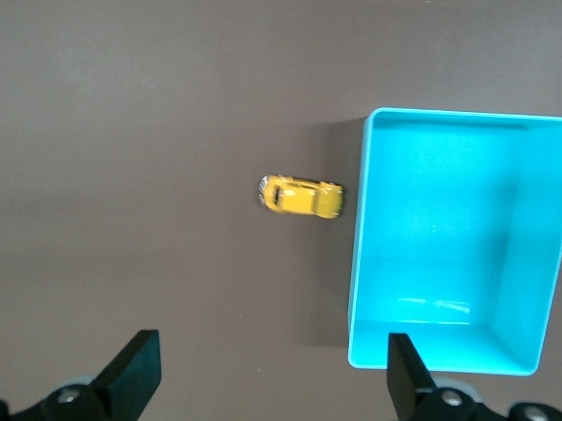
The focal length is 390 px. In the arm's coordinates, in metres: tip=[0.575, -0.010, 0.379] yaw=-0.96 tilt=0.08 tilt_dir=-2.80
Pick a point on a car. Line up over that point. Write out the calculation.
Car: at (301, 198)
Where the gripper would land: (298, 192)
Offset right in the image ~ 0.003 m
Offset up in the image ~ -0.007 m
Image right, in the arm's axes = (cos(yaw), sin(yaw)) = (cos(-0.96), sin(-0.96)) = (0.574, -0.819)
Image up, in the arm's axes = (-sin(yaw), cos(yaw)) = (0.819, 0.574)
Move = offset right * image right + offset up * image up = 0.003 * (0.574, -0.819) + (-0.007) * (0.819, 0.574) = (-0.004, -0.006) m
Goal = tip + move = (0.575, -0.010) + (-0.004, -0.006) = (0.571, -0.016) m
Length of the move = sqrt((-0.004)**2 + (-0.006)**2) = 0.007 m
Already lined up (within 0.02 m)? 0.007 < 0.02, so yes
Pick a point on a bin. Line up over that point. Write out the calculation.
Bin: at (359, 238)
Where the gripper would land: (298, 192)
Offset right in the image ~ 0.075 m
Offset up in the image ~ -0.049 m
Image right, in the arm's axes = (cos(yaw), sin(yaw)) = (cos(-0.96), sin(-0.96)) = (0.574, -0.819)
Image up, in the arm's axes = (-sin(yaw), cos(yaw)) = (0.819, 0.574)
Move = offset right * image right + offset up * image up = 0.075 * (0.574, -0.819) + (-0.049) * (0.819, 0.574) = (0.003, -0.090) m
Goal = tip + move = (0.575, -0.010) + (0.003, -0.090) = (0.578, -0.100) m
Length of the move = sqrt(0.003**2 + (-0.090)**2) = 0.090 m
Already lined up (within 0.02 m)? 0.090 >= 0.02, so no
